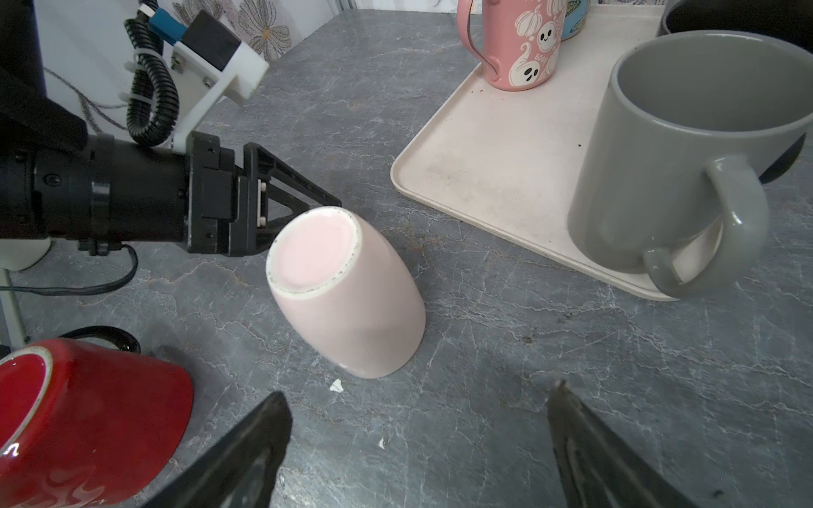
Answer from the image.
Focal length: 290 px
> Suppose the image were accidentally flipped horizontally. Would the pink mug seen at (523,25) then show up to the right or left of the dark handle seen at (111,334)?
Left
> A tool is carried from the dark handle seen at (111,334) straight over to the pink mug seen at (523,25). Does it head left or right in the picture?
Right
